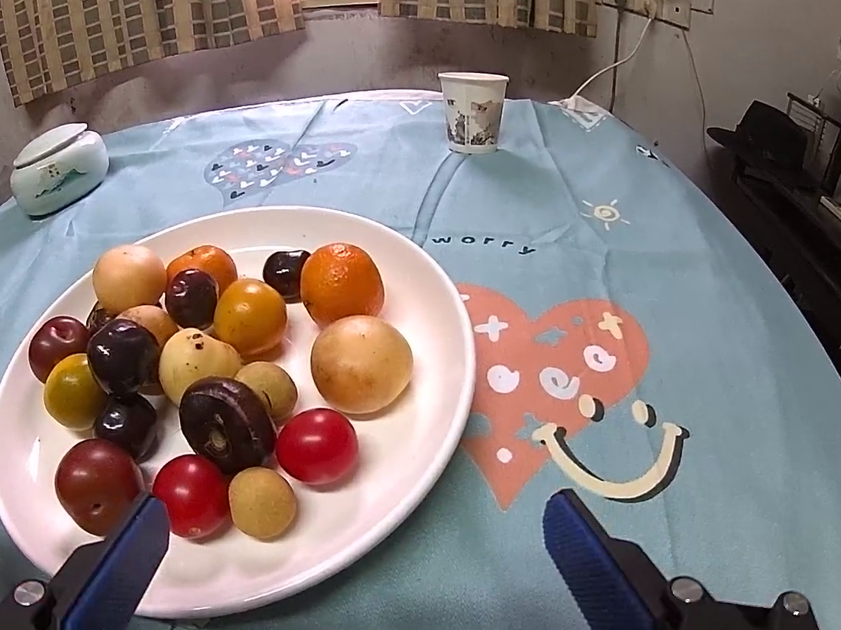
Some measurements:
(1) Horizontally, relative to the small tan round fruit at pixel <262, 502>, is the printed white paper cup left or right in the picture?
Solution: right
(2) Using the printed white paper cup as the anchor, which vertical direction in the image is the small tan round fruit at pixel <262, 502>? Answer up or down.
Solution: down
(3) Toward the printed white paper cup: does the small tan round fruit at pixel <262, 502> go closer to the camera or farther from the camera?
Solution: farther
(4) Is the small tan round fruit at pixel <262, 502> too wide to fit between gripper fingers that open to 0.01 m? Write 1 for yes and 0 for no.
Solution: 1
